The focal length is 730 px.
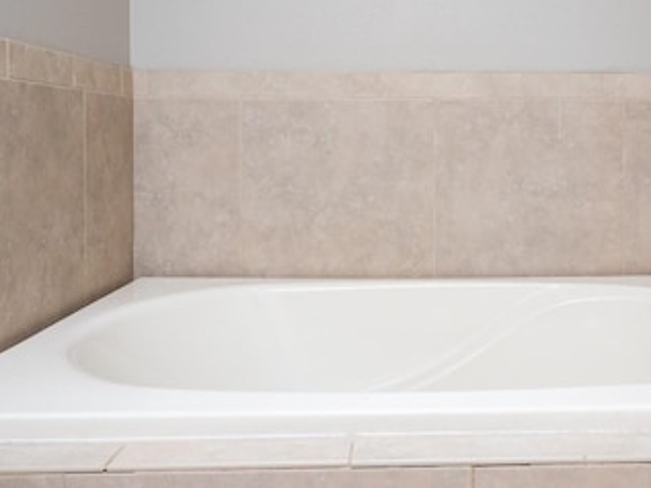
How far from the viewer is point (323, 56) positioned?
79.9 inches

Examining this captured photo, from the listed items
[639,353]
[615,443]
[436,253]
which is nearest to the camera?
[615,443]

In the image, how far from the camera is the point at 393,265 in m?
2.06

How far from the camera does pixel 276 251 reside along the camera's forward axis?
82.5 inches

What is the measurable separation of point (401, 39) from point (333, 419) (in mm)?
1266

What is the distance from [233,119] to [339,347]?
687 mm

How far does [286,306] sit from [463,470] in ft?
3.44

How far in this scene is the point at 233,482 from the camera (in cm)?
96

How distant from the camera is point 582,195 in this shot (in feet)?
6.49

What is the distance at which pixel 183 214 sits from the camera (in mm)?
2121

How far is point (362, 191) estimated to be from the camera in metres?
2.04

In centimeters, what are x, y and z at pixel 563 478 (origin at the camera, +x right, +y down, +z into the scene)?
(30, 29, 91)

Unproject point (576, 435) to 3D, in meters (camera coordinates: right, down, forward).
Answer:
(0.34, 0.26, 0.97)

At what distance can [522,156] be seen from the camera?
1.98 m

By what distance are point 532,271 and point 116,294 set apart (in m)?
1.09

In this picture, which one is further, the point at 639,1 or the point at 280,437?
the point at 639,1

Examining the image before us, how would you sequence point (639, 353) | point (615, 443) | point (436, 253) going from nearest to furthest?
point (615, 443), point (639, 353), point (436, 253)

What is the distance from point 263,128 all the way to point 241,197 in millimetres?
203

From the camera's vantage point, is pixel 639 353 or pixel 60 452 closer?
pixel 60 452

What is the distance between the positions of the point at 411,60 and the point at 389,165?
301 mm

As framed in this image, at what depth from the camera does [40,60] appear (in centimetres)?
160

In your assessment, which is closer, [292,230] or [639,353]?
[639,353]

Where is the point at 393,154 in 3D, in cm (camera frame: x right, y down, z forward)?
(19, -25, 202)
